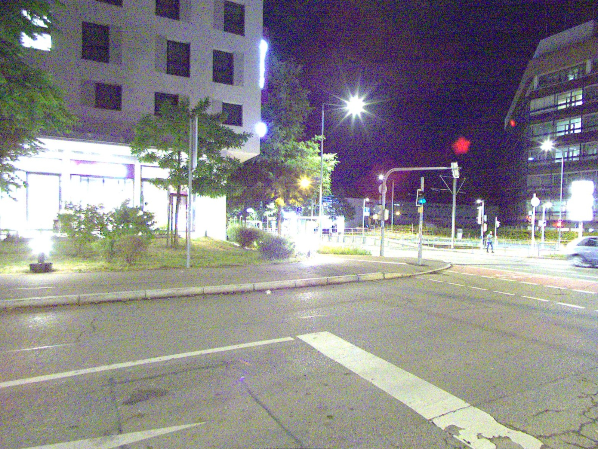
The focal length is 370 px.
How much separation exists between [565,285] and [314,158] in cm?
2518

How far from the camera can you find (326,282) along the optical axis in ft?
29.4

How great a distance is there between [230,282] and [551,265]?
14547mm

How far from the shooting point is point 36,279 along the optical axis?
7.04 metres

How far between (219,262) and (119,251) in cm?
252

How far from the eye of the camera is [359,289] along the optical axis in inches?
322

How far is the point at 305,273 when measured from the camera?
9.44 metres

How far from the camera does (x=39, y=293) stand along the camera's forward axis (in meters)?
6.18

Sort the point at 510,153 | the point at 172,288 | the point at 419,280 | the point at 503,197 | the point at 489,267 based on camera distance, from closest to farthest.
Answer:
the point at 172,288 → the point at 419,280 → the point at 489,267 → the point at 510,153 → the point at 503,197

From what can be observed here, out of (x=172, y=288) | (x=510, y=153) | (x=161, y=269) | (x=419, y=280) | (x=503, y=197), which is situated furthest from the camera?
(x=503, y=197)

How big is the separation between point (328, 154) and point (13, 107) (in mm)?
27249

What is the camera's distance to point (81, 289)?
6.54 metres

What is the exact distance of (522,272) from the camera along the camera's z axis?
12383mm

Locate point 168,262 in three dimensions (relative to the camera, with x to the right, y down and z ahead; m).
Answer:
(-3.45, 0.95, 9.71)

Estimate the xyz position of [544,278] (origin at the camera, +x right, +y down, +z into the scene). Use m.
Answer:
(7.36, 1.55, 10.95)

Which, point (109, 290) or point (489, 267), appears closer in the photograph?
point (109, 290)

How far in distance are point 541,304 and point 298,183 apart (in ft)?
83.7

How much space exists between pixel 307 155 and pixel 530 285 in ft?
88.1

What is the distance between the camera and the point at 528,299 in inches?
295

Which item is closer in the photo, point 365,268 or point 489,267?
point 365,268

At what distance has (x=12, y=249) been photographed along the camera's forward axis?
1090 cm

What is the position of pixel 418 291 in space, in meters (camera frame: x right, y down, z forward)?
(2.68, 1.44, 8.25)

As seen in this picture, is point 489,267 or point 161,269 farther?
point 489,267
